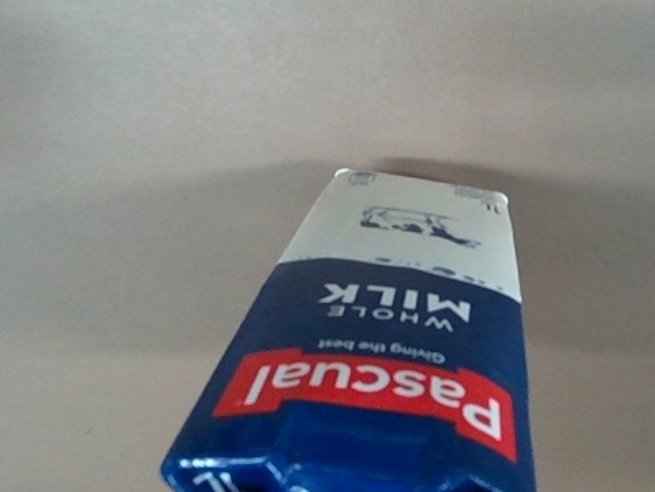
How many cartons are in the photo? One carton
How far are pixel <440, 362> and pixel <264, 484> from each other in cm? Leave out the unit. 4.1
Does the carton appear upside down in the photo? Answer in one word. Yes
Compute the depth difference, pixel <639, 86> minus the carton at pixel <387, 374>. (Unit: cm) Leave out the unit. 15.4
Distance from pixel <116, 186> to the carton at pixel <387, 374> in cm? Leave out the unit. 24.6
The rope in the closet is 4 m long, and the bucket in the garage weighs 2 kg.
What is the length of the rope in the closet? 4 m
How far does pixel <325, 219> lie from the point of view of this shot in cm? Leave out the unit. 18.9
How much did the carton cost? The photo doesn't show what the carton cost, so I can't tell.
